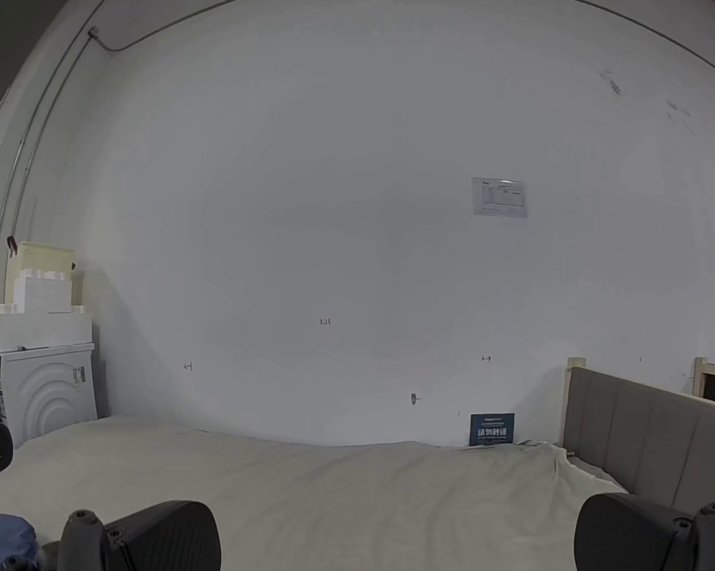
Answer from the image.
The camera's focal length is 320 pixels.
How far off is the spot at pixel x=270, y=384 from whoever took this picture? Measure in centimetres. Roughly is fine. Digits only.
120
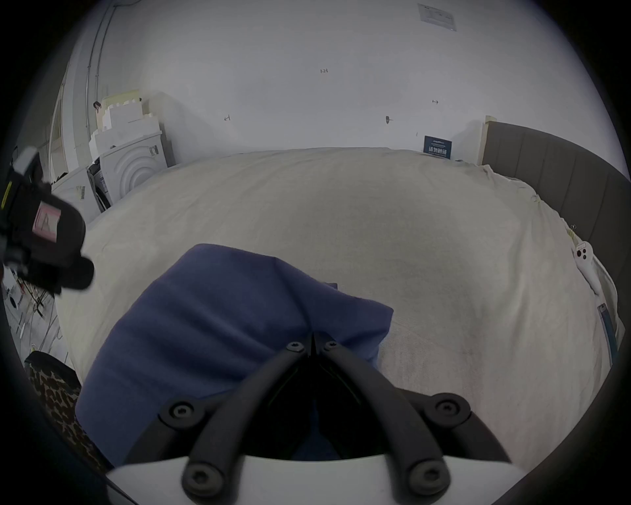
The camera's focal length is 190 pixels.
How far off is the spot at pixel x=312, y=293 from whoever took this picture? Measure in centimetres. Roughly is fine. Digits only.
12
